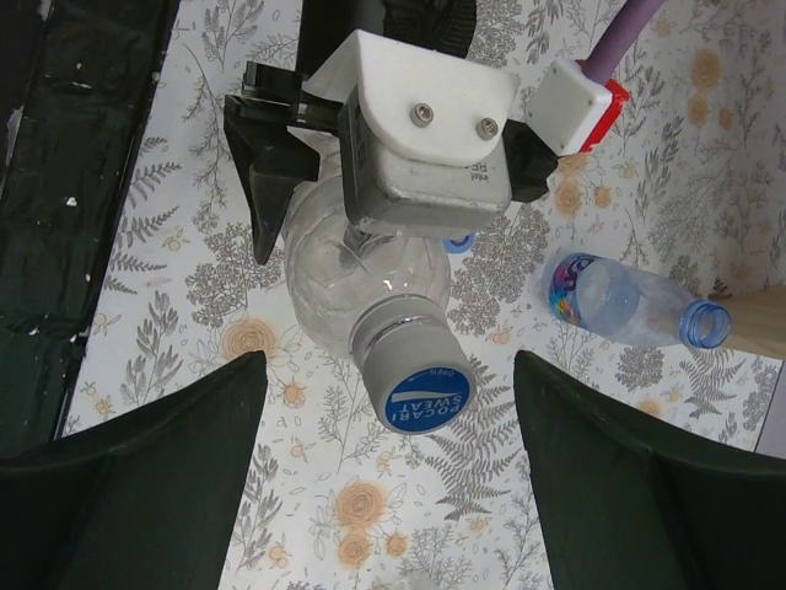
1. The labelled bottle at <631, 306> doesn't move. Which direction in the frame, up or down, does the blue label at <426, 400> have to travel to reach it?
up
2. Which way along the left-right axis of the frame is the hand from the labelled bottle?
left
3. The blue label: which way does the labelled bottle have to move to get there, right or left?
left
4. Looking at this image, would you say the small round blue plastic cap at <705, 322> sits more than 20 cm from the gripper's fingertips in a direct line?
yep
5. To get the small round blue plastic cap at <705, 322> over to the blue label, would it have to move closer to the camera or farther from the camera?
closer
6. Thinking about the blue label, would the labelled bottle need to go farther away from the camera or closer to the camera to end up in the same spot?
closer
